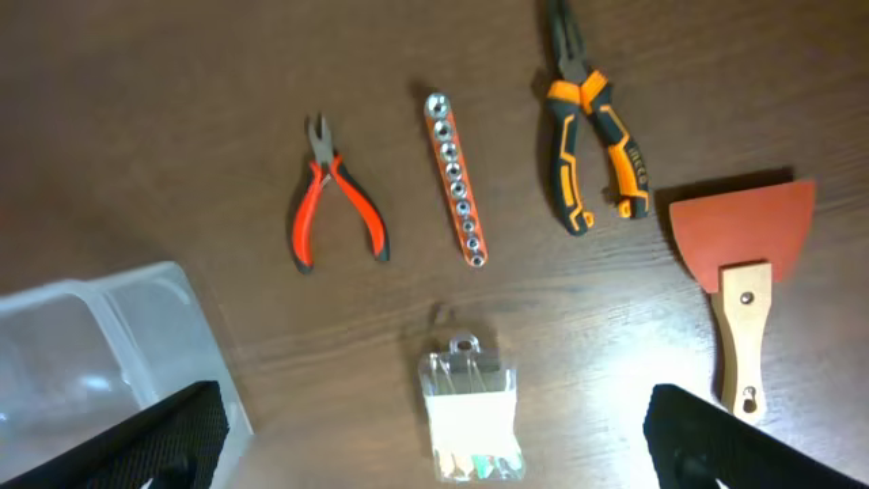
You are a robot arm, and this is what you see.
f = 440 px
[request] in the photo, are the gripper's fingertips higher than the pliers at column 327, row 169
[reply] No.
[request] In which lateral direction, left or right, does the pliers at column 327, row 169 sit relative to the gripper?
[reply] Left.
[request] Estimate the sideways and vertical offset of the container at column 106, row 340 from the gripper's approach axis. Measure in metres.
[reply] Left 0.263 meters, then down 0.146 meters.
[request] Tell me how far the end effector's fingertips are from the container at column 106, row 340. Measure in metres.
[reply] 0.369 meters.
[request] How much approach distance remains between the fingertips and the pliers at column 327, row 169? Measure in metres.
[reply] 0.231 meters.
